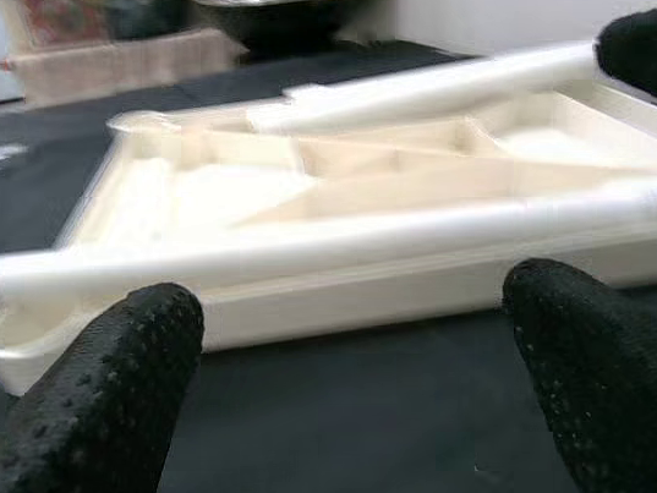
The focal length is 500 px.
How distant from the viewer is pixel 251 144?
415 millimetres

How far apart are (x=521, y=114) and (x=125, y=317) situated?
1.433 feet

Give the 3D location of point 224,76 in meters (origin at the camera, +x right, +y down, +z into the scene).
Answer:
(-0.159, -0.262, 0.761)

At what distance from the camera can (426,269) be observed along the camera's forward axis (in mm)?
236

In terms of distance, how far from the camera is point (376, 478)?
181mm

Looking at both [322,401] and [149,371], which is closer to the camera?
[149,371]

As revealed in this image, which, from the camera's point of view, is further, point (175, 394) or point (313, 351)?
point (313, 351)

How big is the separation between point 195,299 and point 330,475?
11.8 cm

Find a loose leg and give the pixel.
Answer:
(330, 240)

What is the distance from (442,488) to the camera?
0.18m

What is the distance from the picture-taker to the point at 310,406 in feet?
0.69

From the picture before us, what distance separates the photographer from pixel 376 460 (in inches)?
7.38

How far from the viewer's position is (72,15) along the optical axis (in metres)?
0.99

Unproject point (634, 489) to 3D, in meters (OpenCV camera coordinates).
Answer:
(0.040, 0.032, 0.065)

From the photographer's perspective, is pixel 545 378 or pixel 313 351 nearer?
pixel 545 378

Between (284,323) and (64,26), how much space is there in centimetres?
103.7

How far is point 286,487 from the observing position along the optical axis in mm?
181

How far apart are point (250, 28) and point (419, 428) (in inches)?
33.46
